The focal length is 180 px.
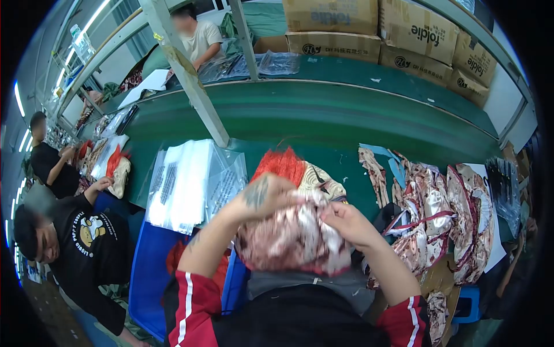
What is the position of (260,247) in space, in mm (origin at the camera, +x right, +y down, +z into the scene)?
(-24, 135, 326)

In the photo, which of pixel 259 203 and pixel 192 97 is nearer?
pixel 259 203

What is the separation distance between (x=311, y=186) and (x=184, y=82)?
43.8cm

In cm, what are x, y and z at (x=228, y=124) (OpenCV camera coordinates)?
(-20.4, -24.4, 77.7)

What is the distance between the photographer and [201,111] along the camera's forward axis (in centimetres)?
47.5

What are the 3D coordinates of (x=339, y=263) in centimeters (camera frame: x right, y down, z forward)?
(13.6, 17.4, 31.2)

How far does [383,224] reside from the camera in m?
0.41

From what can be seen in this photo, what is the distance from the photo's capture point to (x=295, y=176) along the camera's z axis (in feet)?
1.56

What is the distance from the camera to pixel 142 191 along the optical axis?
0.62 m

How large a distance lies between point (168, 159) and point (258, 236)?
0.55m

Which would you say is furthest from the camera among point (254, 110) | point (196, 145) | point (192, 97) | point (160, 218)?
point (254, 110)

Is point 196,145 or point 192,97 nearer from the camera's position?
point 192,97

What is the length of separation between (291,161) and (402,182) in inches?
14.64

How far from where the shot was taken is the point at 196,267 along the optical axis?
12.41 inches

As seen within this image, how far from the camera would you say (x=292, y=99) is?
29.02 inches

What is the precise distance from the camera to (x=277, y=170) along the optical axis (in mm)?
484

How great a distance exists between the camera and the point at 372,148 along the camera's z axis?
1.785 ft

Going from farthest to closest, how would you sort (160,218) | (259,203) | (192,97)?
(160,218), (192,97), (259,203)

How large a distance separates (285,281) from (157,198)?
54.9cm

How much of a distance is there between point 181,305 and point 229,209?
212 millimetres

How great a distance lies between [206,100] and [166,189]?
1.200ft

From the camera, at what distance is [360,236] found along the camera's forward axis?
270mm
